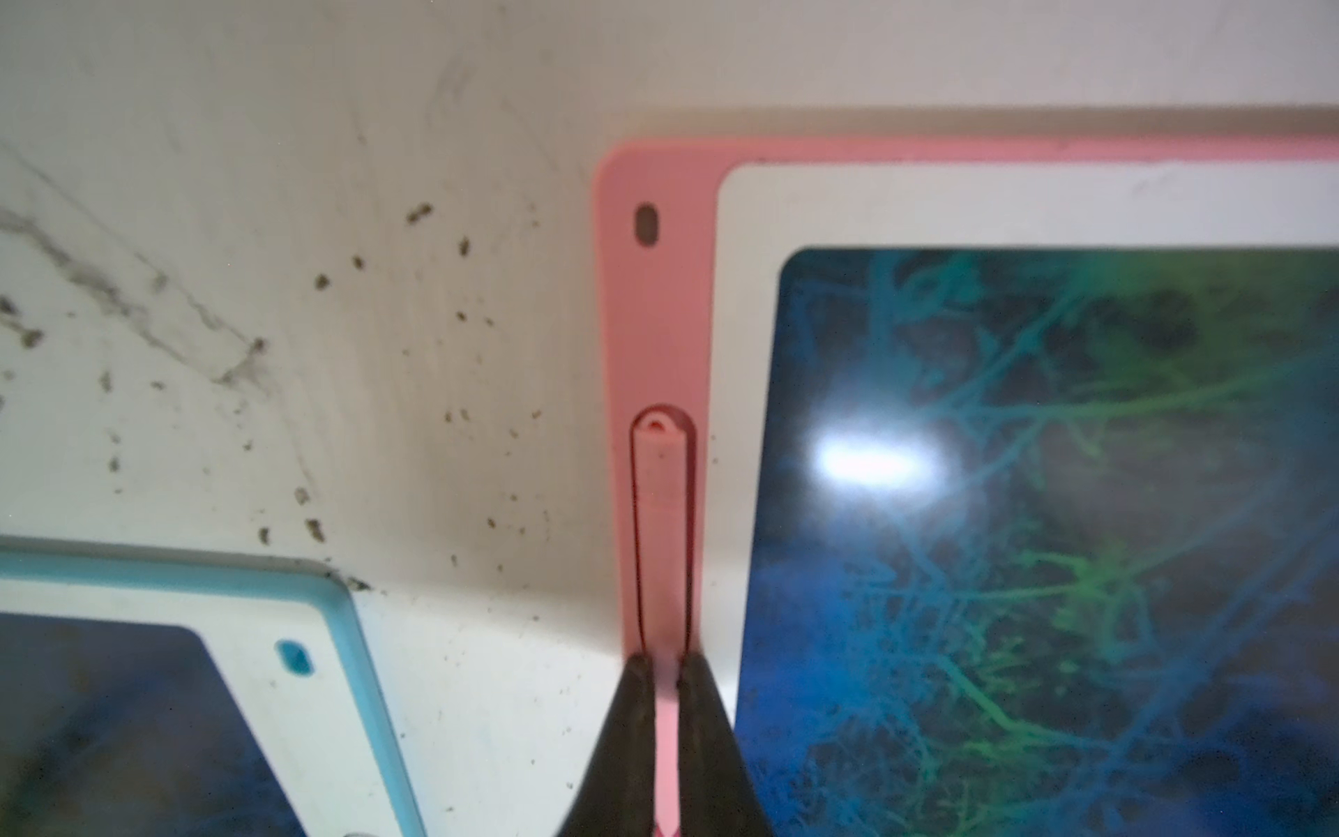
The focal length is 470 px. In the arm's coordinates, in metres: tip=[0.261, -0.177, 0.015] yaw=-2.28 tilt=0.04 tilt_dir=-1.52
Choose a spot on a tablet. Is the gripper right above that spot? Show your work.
Tablet: at (992, 356)
Spot straight below the gripper: (668, 668)
Gap right in the image: about 0.046 m
Gap up in the image: about 0.065 m
Image right, in the arm's axes = (cos(yaw), sin(yaw)) = (cos(-2.28), sin(-2.28)) = (-0.651, -0.759)
Image up, in the arm's axes = (-sin(yaw), cos(yaw)) = (0.759, -0.651)
Move = gap right * image right + gap up * image up = 0.046 * (-0.651, -0.759) + 0.065 * (0.759, -0.651) = (0.019, -0.077) m
New position = tip + move = (0.261, -0.177) + (0.019, -0.077) = (0.280, -0.254) m
Distance to move = sqrt(0.019^2 + (-0.077)^2) = 0.079 m
Lined up (within 0.02 m)? 0.079 >= 0.02, so no
